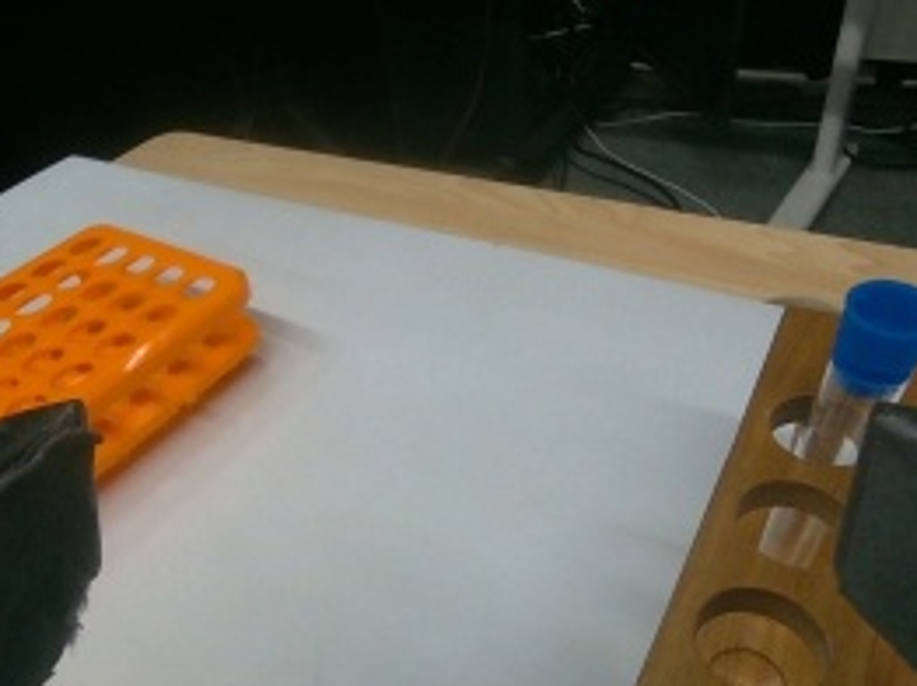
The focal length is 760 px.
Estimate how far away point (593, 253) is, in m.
0.429
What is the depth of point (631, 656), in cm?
22.8
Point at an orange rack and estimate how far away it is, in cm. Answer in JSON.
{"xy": [113, 327], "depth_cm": 32.7}
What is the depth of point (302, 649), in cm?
24.9
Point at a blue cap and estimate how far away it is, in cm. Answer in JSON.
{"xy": [890, 309], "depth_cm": 14.0}
